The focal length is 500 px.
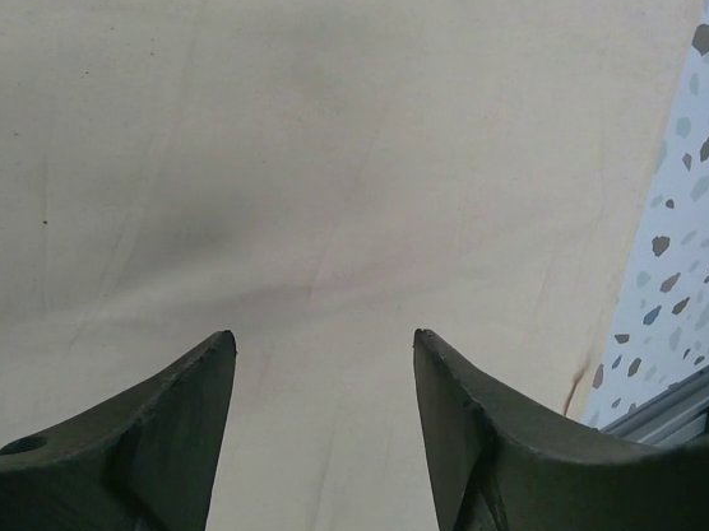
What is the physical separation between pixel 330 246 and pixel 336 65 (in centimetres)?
7.4

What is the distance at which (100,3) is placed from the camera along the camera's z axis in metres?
0.15

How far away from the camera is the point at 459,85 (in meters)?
0.22

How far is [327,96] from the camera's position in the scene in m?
0.19

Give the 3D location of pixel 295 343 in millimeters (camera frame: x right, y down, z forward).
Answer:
(-27, 35, 227)

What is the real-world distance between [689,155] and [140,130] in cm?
32.2

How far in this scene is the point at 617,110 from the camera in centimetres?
26.5

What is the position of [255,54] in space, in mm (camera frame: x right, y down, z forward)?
(-36, -77, 177)

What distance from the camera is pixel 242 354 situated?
0.22 meters

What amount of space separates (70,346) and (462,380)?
15.2cm

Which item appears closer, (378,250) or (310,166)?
(310,166)

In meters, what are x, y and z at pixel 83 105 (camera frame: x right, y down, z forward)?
(-0.089, -0.053, 0.160)

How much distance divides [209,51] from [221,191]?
0.05m

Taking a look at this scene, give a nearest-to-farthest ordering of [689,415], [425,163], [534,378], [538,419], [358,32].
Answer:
1. [538,419]
2. [358,32]
3. [425,163]
4. [534,378]
5. [689,415]

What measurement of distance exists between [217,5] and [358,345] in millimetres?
157

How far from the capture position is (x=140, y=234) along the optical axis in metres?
0.18

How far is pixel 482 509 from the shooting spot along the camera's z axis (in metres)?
0.08

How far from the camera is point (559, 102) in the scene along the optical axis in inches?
9.67

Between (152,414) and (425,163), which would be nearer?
(152,414)

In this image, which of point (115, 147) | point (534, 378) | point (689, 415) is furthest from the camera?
point (689, 415)

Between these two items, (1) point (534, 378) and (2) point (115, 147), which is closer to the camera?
(2) point (115, 147)

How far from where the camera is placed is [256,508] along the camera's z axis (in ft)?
0.82

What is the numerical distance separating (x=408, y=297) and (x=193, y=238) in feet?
0.35
